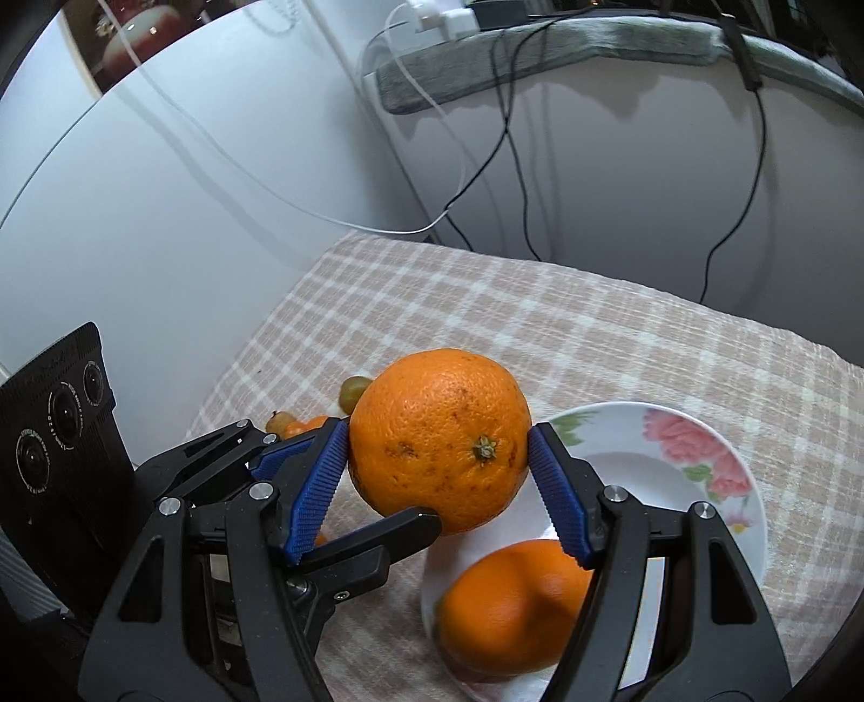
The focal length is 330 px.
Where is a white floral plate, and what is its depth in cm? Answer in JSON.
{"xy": [670, 459], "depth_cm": 13.4}
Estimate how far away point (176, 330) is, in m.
0.321
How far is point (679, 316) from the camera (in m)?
0.197
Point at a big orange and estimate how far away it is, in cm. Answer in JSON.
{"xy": [439, 427], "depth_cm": 10.0}
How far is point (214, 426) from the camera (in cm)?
32.3
